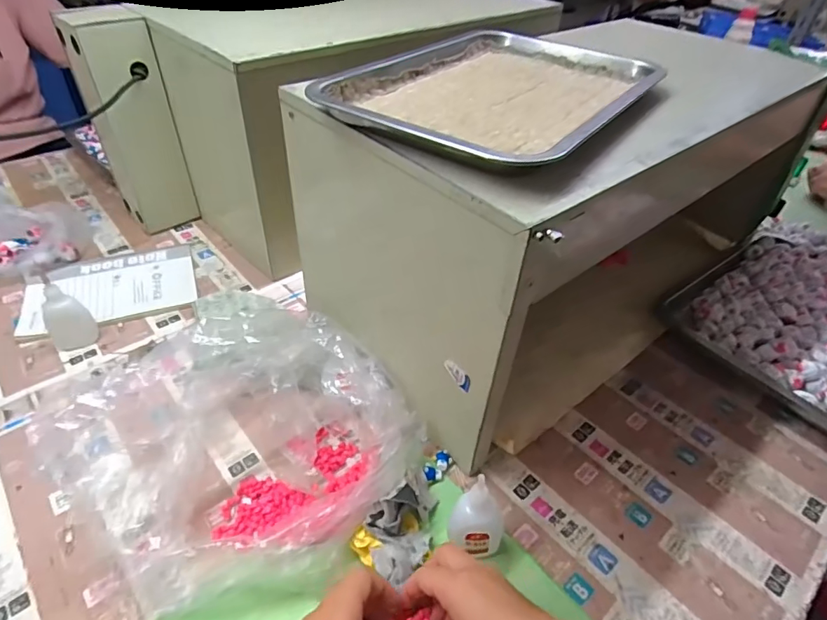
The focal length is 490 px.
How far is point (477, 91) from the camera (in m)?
0.424
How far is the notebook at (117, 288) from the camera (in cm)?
63.5
